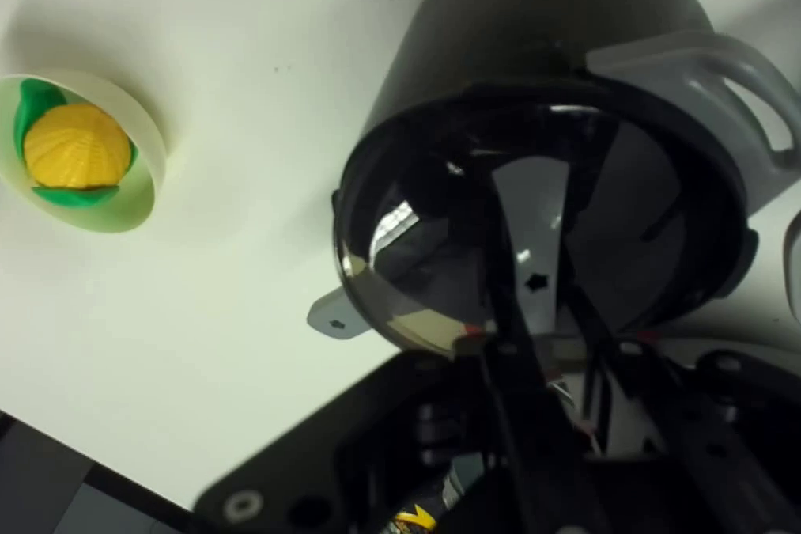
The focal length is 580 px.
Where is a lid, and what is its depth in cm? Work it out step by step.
Location: (652, 220)
Edge pixels: (336, 233), (741, 186)
Span in pixels = sqrt((741 - 336)^2 + (233 - 186)^2) = 408 px
Real span ≈ 10.6 cm
Distance = focal length * real span / span in pixels = 580 * 10.6 / 408 = 15.1 cm
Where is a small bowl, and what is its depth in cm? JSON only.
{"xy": [118, 214], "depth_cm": 26.4}
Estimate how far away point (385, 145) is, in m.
0.15
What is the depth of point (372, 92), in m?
0.24
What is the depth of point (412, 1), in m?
0.22
